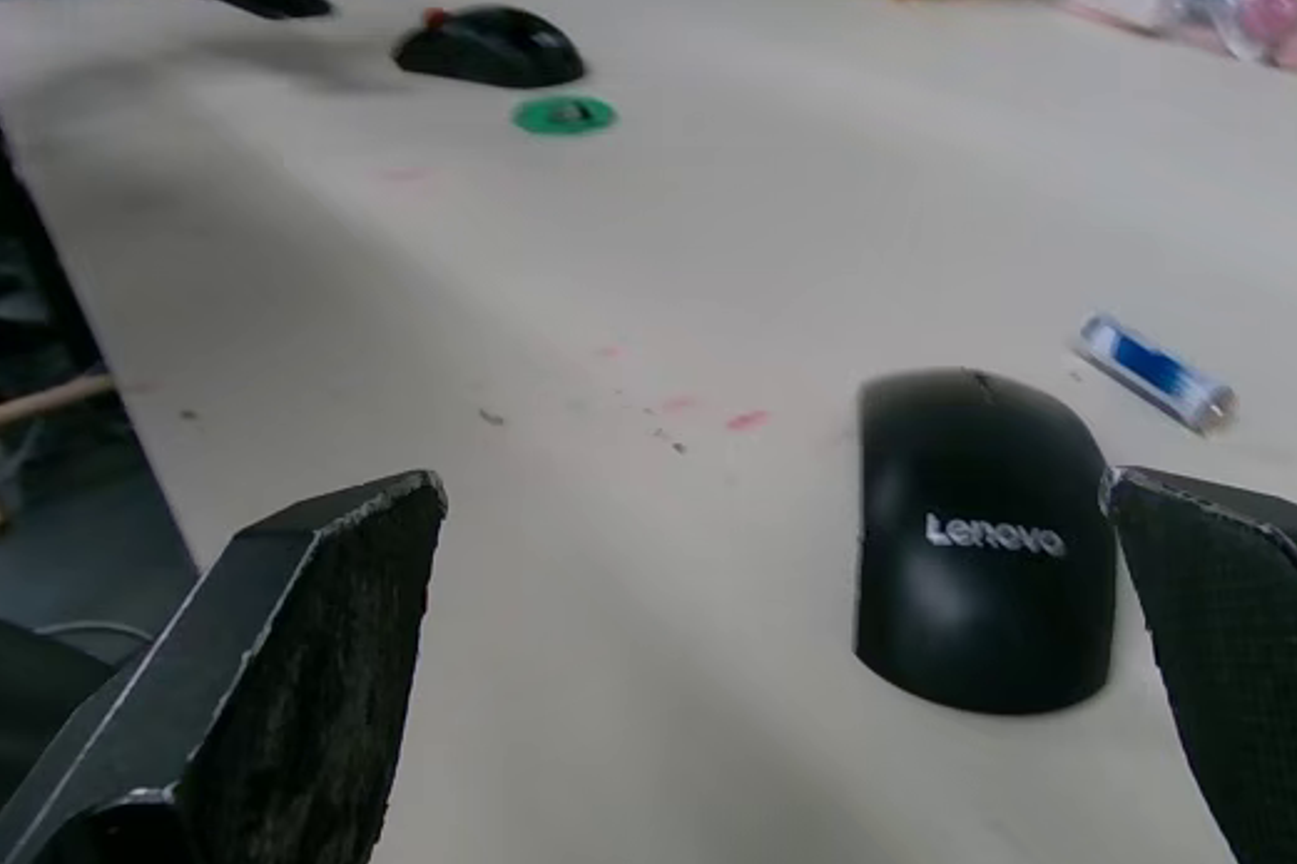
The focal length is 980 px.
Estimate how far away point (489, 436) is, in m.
0.260
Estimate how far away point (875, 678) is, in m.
0.196
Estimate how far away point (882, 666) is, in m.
0.192
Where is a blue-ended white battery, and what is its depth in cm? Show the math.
Pixel: (1193, 397)
Opposite edges: (1080, 332), (1229, 418)
Apparent span = √((1229 - 1080)² + (418 - 332)²) = 172 px
Physical span ≈ 4.7 cm
Distance from the camera = focal length · physical span / apparent span = 980 · 4.7 / 172 = 26.8 cm
